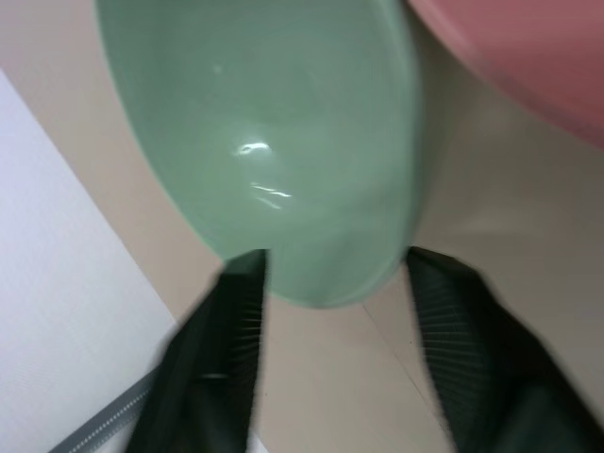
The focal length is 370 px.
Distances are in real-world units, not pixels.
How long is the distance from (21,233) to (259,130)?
2.035 feet

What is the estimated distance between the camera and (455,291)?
0.243 feet

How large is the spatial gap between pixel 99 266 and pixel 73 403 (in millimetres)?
276

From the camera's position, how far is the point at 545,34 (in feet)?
0.330

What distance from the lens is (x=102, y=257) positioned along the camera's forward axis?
0.654 m

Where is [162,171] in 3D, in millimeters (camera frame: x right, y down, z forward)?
(-60, -24, 160)

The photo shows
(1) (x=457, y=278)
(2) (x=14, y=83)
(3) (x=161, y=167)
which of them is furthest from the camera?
(2) (x=14, y=83)

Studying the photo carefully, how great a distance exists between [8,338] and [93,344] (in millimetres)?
131

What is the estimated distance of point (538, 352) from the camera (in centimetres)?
6.7

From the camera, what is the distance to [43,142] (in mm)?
605

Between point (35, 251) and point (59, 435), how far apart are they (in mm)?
359

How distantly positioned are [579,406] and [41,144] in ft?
2.423

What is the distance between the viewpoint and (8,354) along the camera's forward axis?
0.633 meters

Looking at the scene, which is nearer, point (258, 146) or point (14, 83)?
point (258, 146)

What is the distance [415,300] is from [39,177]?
2.252ft

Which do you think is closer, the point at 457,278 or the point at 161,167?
the point at 457,278

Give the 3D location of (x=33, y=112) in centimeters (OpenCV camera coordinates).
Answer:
(-43.6, -18.7, 59.6)

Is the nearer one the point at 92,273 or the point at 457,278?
the point at 457,278

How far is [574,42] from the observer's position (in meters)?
0.099

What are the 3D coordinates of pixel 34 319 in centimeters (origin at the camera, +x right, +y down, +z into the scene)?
(-46.4, 15.9, 63.6)

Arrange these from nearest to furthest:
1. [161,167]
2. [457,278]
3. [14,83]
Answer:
1. [457,278]
2. [161,167]
3. [14,83]

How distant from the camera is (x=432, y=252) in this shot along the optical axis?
95mm

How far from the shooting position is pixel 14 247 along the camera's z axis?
599 millimetres
